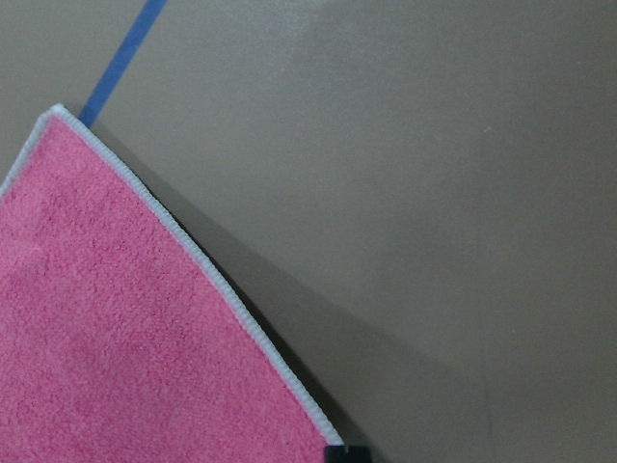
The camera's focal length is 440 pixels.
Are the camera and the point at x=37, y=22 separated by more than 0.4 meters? No.
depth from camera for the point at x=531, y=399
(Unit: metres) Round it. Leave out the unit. 0.17
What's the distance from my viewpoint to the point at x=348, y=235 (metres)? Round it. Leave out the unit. 0.19
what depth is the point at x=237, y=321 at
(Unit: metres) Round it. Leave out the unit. 0.20
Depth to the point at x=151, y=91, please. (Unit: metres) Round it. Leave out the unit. 0.22
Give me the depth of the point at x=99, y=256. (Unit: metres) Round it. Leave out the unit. 0.22
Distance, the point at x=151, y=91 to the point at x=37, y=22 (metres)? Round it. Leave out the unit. 0.09
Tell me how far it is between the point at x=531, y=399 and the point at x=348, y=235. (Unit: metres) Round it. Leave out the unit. 0.09
